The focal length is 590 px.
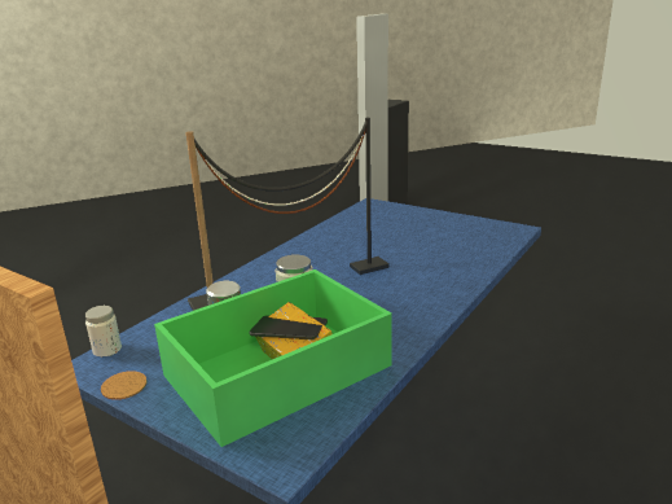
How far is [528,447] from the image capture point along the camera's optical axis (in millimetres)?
1849

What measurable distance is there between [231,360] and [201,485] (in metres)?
0.732

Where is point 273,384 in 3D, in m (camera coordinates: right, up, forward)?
(-0.107, -0.228, 1.005)

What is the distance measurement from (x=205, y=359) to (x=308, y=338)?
0.244 m

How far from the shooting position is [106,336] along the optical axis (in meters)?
1.214

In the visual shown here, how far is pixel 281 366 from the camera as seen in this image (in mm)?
1003

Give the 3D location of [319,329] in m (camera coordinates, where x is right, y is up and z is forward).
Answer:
(-0.033, -0.151, 1.133)

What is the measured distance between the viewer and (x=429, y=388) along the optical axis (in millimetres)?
2137

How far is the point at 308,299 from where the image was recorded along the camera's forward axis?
4.358ft

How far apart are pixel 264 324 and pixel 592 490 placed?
3.724 ft

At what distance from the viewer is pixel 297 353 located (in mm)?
1016

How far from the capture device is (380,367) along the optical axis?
3.809ft

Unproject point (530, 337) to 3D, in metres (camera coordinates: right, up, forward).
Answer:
(0.793, -0.351, 2.427)

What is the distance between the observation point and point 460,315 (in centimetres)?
135.8

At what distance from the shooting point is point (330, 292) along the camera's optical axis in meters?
1.276

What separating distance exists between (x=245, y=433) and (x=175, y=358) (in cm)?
19.2

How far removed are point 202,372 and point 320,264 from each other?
704 millimetres

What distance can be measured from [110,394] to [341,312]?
0.492 metres
